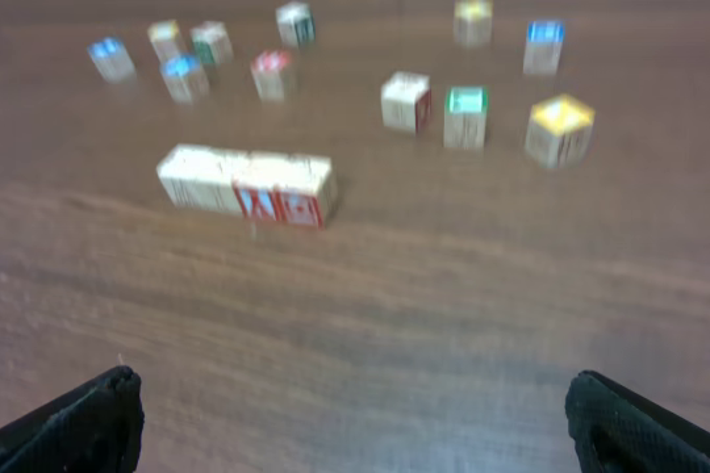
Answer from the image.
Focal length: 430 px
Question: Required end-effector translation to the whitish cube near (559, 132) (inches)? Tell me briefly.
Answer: 4.8 in to the right, 0.7 in up and 7.9 in forward to get there.

